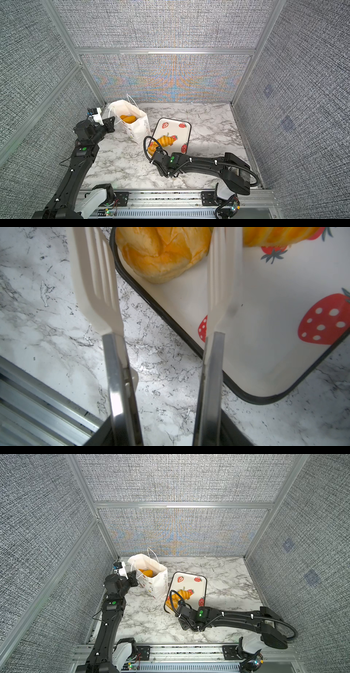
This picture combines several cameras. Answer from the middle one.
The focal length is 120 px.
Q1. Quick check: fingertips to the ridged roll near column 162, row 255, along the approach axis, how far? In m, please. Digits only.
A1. 0.064

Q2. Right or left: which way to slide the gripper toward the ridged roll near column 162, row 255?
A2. left

